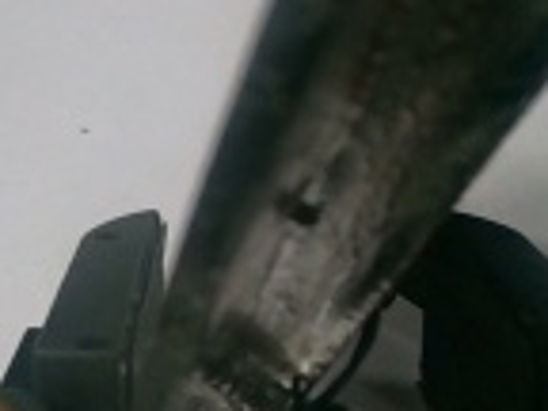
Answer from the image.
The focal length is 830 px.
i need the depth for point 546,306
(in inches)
It's roughly 3 inches from the lens.
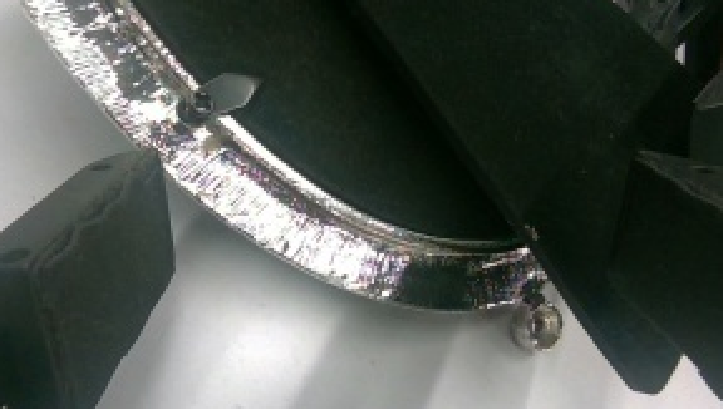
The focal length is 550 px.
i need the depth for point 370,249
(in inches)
It's roughly 4 inches from the lens.
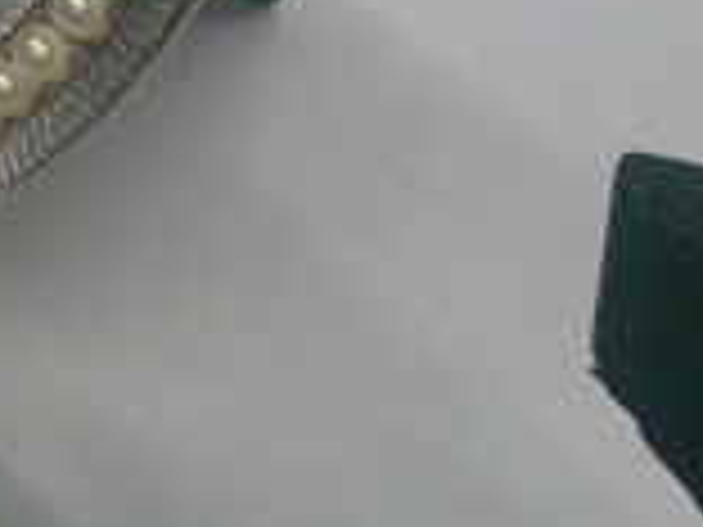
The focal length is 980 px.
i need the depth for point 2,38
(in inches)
It's roughly 5 inches from the lens.
